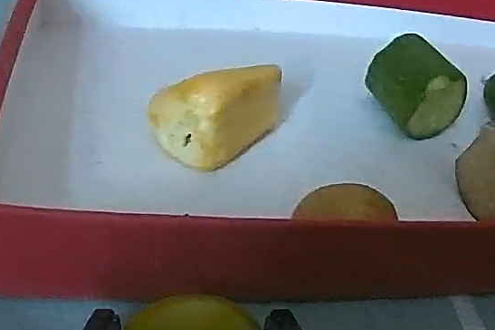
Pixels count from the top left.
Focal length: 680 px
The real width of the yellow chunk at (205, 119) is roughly 3.1 cm.
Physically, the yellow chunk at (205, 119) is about 4.8 cm in length.
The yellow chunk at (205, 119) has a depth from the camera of 22.1 cm.
